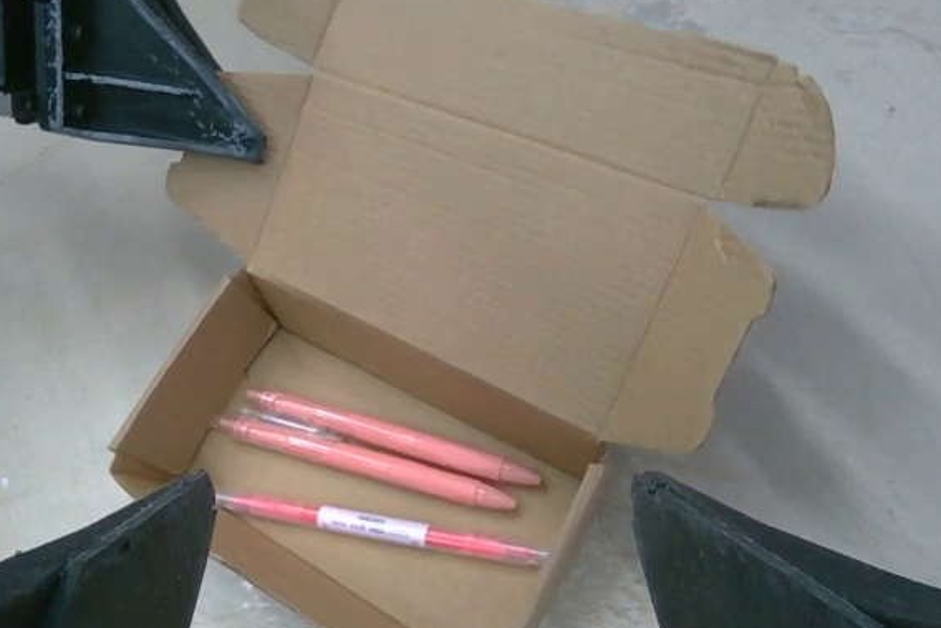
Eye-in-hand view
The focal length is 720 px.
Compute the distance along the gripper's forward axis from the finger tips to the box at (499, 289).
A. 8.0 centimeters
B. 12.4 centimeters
B
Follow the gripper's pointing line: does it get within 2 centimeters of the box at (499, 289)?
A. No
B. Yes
A
